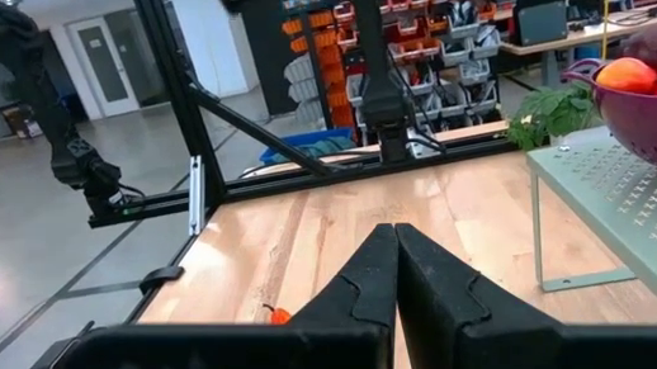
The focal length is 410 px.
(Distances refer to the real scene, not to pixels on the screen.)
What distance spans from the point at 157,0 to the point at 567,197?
0.683 meters

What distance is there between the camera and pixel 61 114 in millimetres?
754

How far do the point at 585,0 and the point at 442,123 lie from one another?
1.380 metres

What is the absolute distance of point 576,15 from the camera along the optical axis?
8.036ft

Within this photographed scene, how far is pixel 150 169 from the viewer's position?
11.560 ft

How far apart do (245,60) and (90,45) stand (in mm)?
1728

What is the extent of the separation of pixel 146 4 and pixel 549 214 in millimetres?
693

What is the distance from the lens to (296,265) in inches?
22.13

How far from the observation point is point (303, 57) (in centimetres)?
282.3

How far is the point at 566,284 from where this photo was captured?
1.327 feet

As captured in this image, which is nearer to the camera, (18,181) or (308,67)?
(308,67)

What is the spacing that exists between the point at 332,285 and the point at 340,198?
0.654 m

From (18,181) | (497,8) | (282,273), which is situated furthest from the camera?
(18,181)

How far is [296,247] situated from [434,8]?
197.9 cm

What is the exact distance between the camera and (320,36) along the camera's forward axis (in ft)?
8.640

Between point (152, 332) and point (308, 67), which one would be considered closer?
point (152, 332)

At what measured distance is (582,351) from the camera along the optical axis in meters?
0.034

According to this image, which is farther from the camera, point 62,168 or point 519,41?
point 519,41

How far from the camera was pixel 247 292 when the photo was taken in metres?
0.534

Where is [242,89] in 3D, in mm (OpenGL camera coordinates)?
(-1059, 1188, -5146)

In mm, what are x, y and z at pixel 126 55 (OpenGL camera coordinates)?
(-2341, 1505, -4832)

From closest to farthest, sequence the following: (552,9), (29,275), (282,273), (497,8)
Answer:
(282,273), (552,9), (497,8), (29,275)

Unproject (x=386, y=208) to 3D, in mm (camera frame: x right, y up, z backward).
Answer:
(92, -38, -648)
